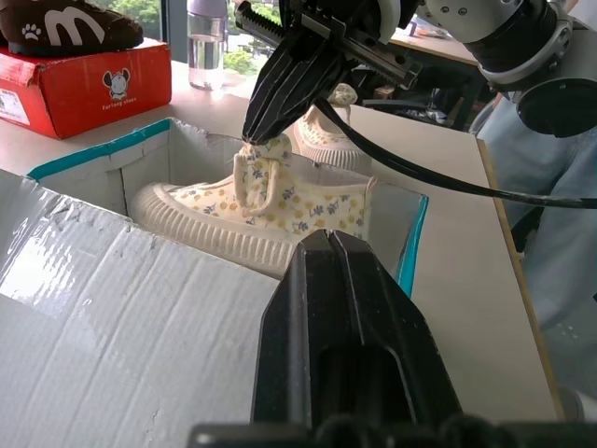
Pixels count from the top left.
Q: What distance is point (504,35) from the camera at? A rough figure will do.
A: 0.24 meters
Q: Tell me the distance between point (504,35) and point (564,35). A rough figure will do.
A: 0.04 meters
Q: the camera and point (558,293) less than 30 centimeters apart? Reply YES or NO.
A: NO
